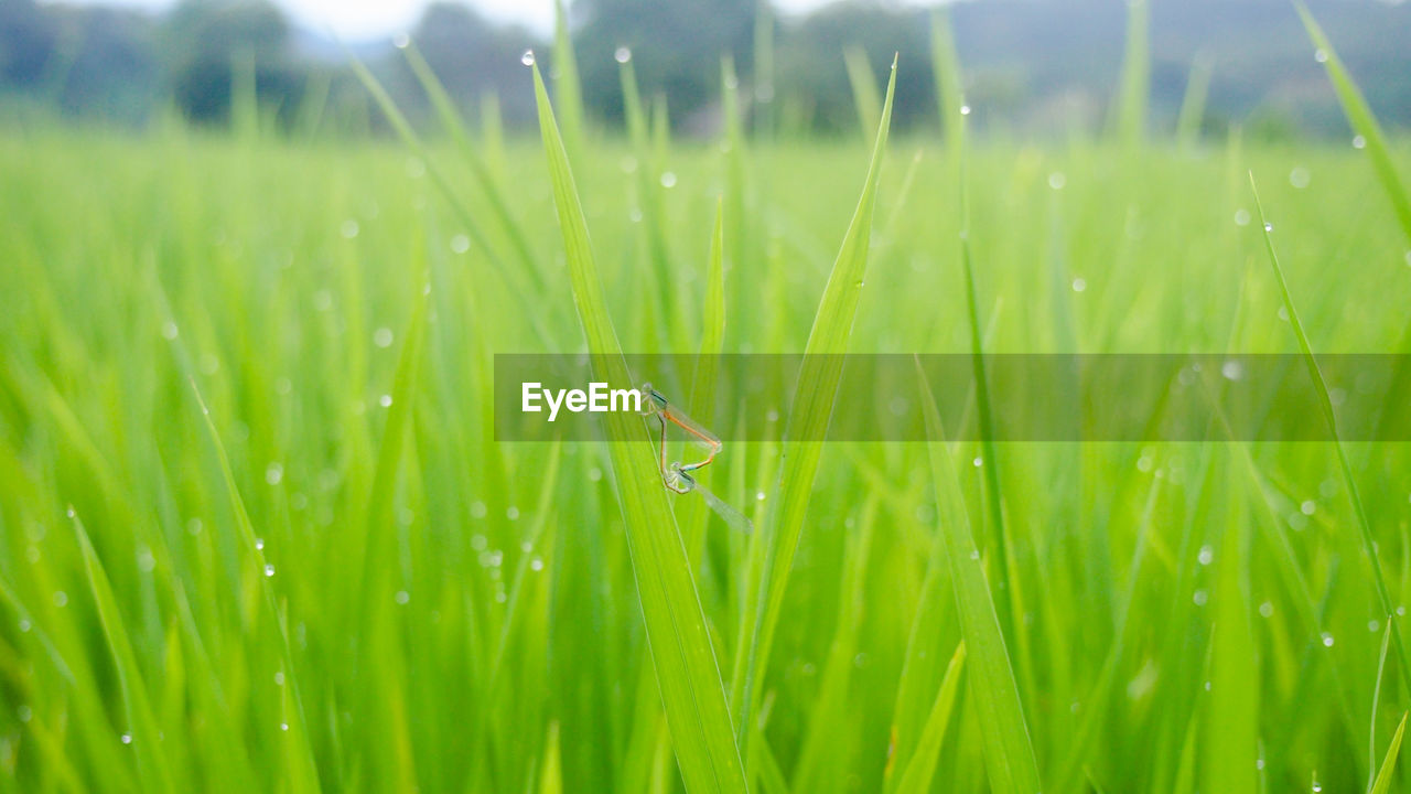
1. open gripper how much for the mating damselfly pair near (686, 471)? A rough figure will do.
Around 12 millimeters.
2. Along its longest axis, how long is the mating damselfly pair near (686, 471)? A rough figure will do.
Around 32 millimeters.
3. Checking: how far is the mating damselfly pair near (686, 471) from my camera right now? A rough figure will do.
Around 171 millimeters.
